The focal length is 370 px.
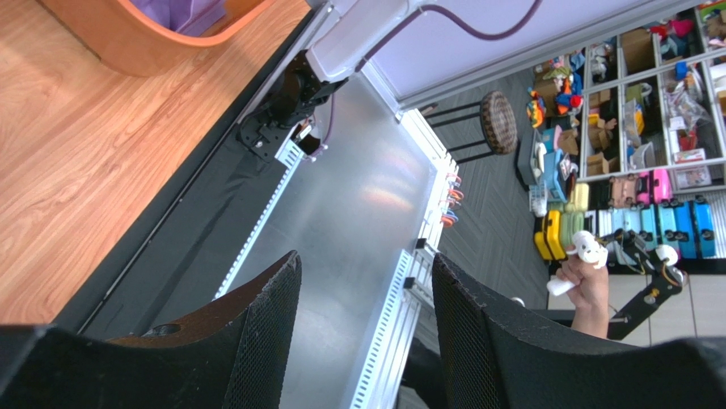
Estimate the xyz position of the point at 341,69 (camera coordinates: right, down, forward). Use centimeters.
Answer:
(-3.8, -19.8, 52.6)

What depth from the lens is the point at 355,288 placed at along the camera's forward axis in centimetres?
74.4

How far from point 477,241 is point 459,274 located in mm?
2931

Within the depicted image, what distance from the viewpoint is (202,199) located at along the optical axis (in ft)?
1.767

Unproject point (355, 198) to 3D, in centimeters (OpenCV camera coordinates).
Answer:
(-2.6, -2.0, 77.6)

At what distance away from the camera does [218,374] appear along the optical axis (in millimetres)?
65

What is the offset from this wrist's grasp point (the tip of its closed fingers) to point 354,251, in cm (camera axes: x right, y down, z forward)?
(-2.8, 6.9, 60.5)

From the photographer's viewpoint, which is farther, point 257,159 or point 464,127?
point 464,127

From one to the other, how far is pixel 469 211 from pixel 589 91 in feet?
9.990

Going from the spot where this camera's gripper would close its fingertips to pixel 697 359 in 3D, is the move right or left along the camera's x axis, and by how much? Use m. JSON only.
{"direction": "right", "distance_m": 0.030}

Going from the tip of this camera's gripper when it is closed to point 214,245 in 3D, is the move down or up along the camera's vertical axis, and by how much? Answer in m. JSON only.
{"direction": "down", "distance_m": 0.036}

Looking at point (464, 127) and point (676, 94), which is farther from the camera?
point (676, 94)

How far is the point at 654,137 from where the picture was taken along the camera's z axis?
3.926 metres

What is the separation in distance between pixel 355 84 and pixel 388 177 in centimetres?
22.2

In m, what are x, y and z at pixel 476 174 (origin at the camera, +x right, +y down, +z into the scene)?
(0.897, -0.282, 3.044)

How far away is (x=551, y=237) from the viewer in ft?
12.417

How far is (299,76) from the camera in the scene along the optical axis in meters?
0.548

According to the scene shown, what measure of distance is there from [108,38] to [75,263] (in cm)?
25.8

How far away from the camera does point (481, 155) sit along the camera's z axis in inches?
75.08

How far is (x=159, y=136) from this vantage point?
1.666 ft

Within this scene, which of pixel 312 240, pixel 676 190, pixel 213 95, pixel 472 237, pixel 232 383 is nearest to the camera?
pixel 232 383

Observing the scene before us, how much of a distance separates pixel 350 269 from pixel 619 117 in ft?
15.258

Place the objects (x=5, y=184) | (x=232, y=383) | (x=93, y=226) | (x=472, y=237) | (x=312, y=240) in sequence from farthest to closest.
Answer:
(x=472, y=237), (x=312, y=240), (x=93, y=226), (x=5, y=184), (x=232, y=383)

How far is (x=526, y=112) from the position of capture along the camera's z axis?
4154mm

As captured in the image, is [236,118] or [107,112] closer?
[107,112]

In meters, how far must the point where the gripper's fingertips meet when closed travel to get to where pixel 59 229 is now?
0.442

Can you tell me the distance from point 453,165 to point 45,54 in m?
0.931
